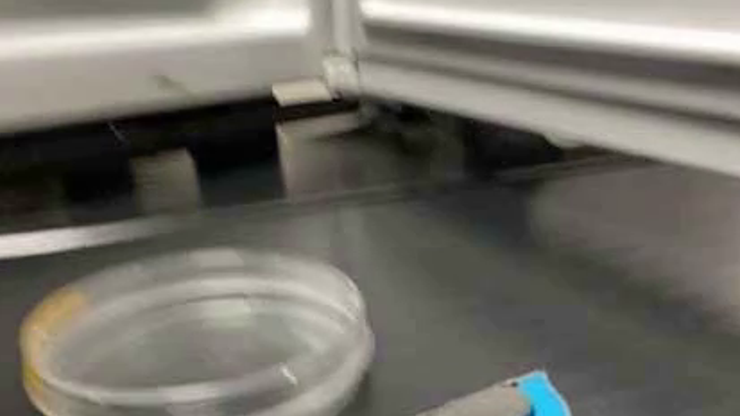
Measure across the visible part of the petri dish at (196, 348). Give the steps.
Physical size ≈ 9.4 cm
Edge pixels: (24, 390), (369, 327)
Apparent size = √((369 - 24)² + (390 - 327)²) = 351 px
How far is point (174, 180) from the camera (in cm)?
44.3
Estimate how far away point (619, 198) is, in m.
0.405
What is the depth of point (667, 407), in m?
0.228
